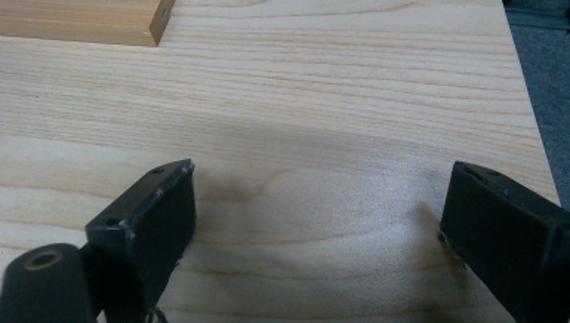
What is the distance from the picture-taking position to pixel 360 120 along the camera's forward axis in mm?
122

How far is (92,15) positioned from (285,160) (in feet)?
0.345

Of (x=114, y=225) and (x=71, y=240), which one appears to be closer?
(x=114, y=225)

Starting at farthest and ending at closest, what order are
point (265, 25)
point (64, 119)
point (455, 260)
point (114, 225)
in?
1. point (265, 25)
2. point (64, 119)
3. point (455, 260)
4. point (114, 225)

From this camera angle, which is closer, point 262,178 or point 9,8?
point 262,178

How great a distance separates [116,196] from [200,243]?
0.034 m

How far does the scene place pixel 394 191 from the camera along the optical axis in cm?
10.8

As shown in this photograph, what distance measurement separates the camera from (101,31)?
0.451 feet

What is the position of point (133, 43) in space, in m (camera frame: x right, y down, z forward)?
(-0.066, -0.051, 0.140)

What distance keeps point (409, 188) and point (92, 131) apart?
0.117 meters

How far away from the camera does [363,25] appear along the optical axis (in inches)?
5.77

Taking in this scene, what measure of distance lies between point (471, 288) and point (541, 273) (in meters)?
0.037

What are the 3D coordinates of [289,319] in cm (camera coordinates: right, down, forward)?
(0.1, 4.4, 9.0)

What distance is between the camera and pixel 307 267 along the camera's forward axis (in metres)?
0.097

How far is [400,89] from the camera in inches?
5.08

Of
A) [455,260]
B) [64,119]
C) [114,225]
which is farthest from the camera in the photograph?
[64,119]

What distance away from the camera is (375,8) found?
0.152 meters

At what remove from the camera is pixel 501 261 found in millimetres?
69

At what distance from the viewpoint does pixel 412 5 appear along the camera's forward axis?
0.503 ft

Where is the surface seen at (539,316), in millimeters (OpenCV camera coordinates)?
(51, 31, 63)

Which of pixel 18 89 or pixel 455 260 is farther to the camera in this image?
pixel 18 89

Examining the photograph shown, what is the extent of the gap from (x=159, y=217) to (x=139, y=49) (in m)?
0.099
